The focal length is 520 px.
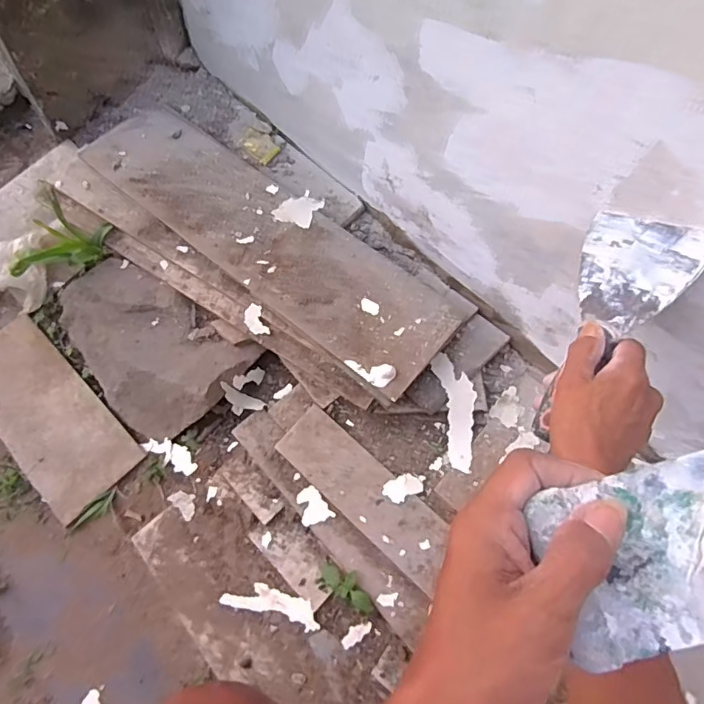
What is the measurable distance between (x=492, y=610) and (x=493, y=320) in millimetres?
526

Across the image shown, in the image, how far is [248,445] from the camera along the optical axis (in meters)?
0.660

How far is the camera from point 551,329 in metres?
0.632

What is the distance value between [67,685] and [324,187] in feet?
2.342

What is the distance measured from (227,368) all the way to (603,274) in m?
0.448

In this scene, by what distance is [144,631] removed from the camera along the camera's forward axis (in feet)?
2.055

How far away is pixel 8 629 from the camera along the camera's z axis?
1.996 ft

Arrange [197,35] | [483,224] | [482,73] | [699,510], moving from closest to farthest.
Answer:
[699,510] < [482,73] < [483,224] < [197,35]

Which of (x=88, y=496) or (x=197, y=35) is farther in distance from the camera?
(x=197, y=35)

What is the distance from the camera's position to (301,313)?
64.1 cm

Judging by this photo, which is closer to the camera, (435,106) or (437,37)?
(437,37)

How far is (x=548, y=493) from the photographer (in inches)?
9.86

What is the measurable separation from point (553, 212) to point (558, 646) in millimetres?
406

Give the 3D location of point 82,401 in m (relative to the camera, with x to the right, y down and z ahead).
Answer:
(-0.383, 0.070, 0.712)

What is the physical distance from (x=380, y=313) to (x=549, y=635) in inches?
18.13

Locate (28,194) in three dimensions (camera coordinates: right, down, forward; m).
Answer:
(-0.536, -0.261, 0.805)

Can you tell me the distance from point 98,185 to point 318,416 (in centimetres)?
47.8

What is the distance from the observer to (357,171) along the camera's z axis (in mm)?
713

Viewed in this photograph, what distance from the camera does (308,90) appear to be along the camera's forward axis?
0.669 m

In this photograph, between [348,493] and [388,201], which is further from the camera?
[388,201]

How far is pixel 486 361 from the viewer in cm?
68.1

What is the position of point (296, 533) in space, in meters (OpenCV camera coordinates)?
(-0.070, 0.222, 0.647)

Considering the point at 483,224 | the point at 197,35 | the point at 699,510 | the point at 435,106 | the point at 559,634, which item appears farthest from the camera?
the point at 197,35
